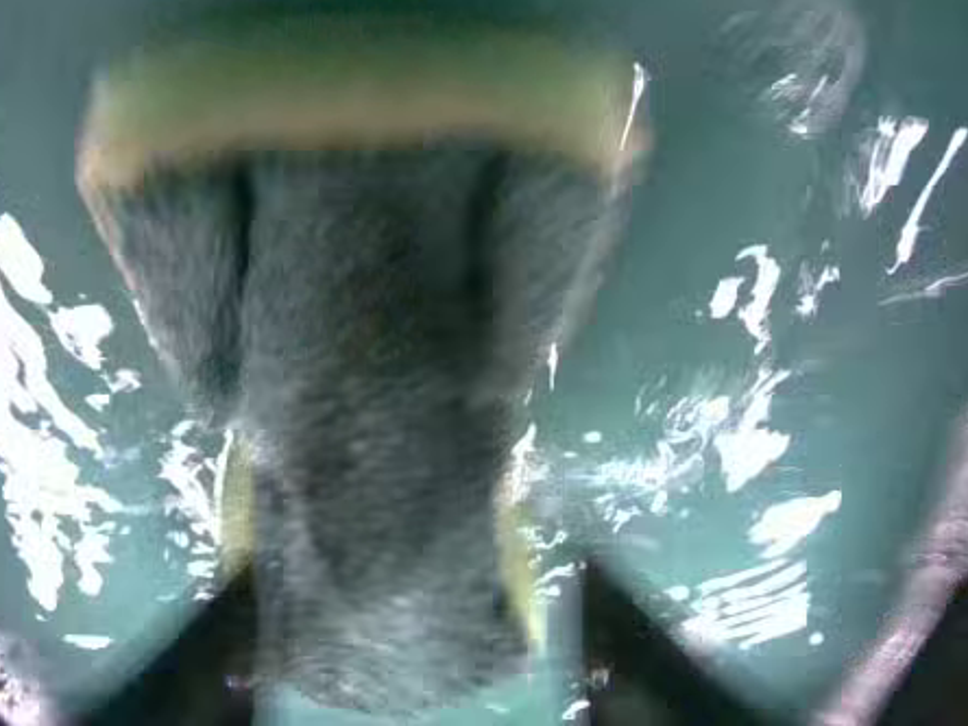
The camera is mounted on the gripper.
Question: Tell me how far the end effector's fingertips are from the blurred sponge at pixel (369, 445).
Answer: Roughly 1.1 in.

